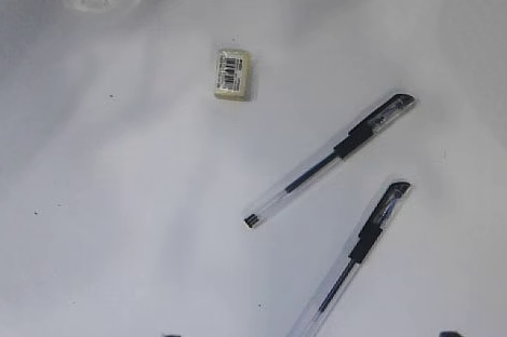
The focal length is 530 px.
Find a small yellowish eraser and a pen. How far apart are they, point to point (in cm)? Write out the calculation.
Small yellowish eraser: at (231, 59), depth ≈ 38.1 cm
Pen: at (323, 301), depth ≈ 37.7 cm
Difference across the image ≈ 18.5 cm
Depth difference = 38.1 − 37.7 = 0.4 cm
Distance = √(difference across the image² + depth difference²) = √(18.5² + 0.4²) = 18.5 cm
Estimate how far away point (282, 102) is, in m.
0.390
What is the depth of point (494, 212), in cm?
38.5
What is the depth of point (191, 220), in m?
0.382
